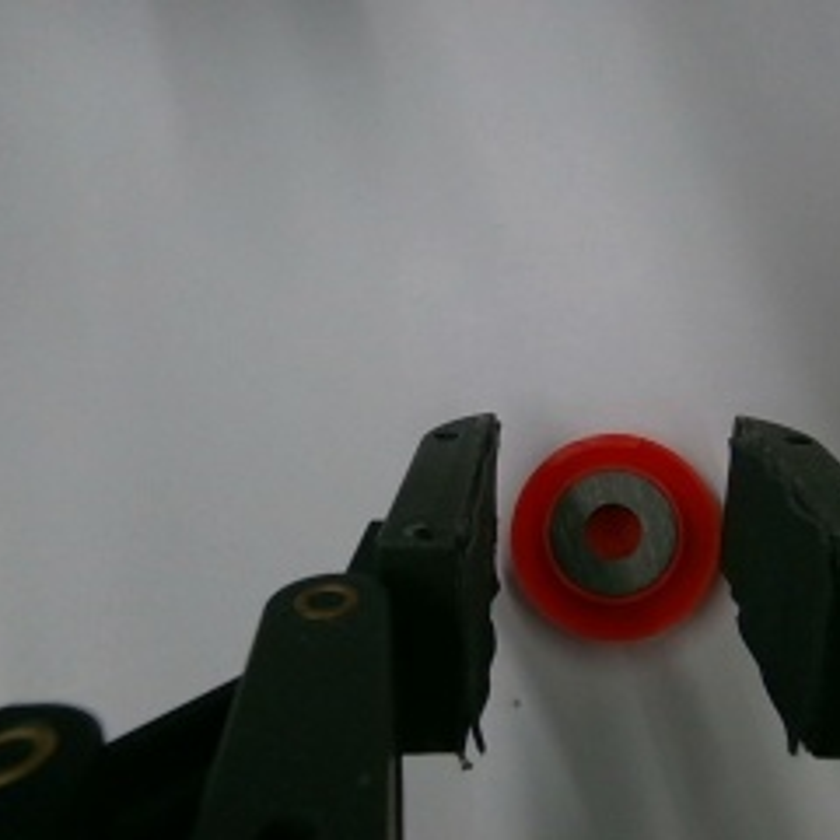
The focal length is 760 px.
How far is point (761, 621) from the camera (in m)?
0.084
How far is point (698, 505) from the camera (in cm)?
9.7
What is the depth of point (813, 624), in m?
0.071
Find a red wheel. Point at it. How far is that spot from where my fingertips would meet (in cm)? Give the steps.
Where the fingertips would meet: pixel (597, 478), depth ~ 11.2 cm
Red wheel: pixel (617, 505), depth ~ 10.9 cm
Ahead = object depth - fingertip depth = 10.9 - 11.2 = -0.3 cm
Right of the fingertips ~ 0.3 cm
Down from the fingertips ~ 0.4 cm
Total distance = sqrt(ahead**2 + right**2 + down**2) = sqrt((-0.3)**2 + 0.3**2 + 0.4**2) = 0.6 cm
